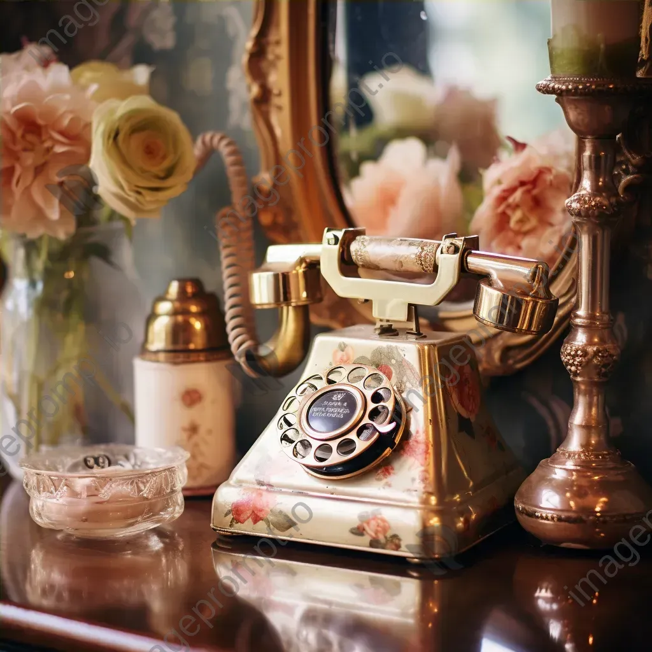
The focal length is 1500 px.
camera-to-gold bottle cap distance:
1.167m
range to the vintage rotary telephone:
1.011m
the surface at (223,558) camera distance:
1.005m
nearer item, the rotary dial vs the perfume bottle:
the rotary dial
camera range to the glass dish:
1.044m
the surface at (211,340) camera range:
1.177m
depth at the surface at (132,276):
1.336m
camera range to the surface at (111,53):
1.318m
